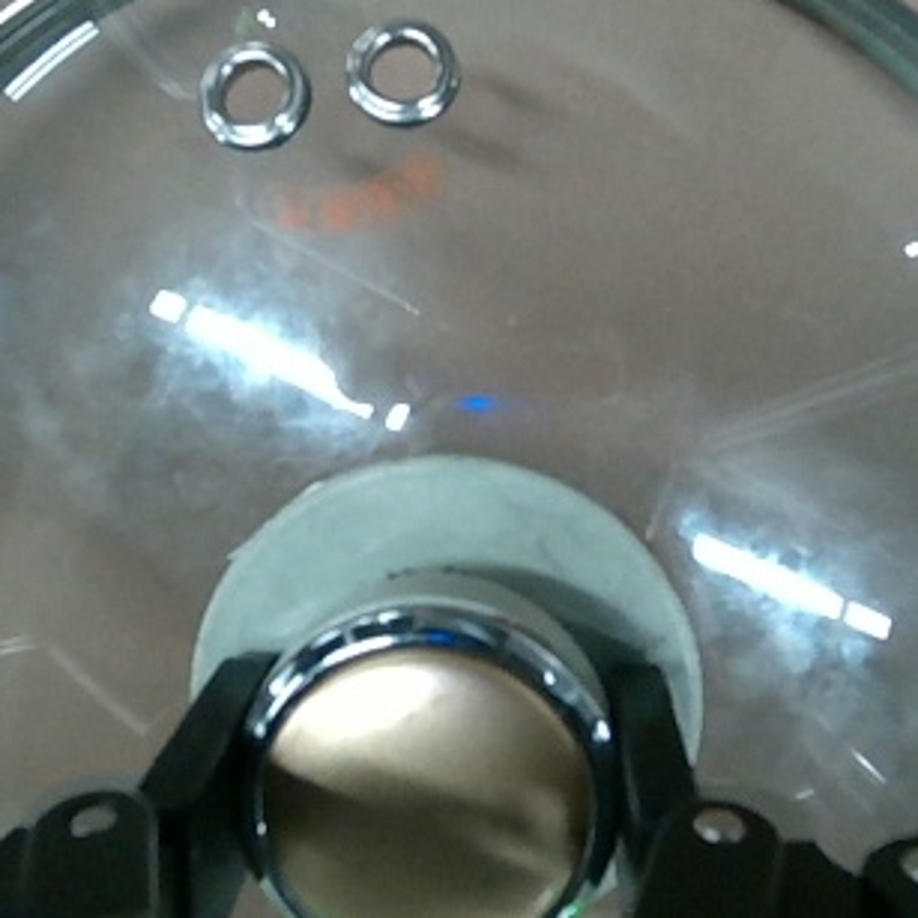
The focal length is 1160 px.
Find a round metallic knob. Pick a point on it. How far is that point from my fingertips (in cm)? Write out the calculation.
Where the fingertips would meet: at (438, 765), depth ≈ 16.4 cm
Round metallic knob: at (432, 746), depth ≈ 12.5 cm
Ahead = object depth - fingertip depth = 12.5 - 16.4 = -3.9 cm
Right of the fingertips ≈ 0.2 cm
Down from the fingertips ≈ -1.7 cm
Distance = √(ahead² + right² + down²) = √((-3.9)² + 0.2² + (-1.7)²) = 4.3 cm
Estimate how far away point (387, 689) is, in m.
0.124
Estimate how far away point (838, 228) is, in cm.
18.9
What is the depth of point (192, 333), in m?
0.195
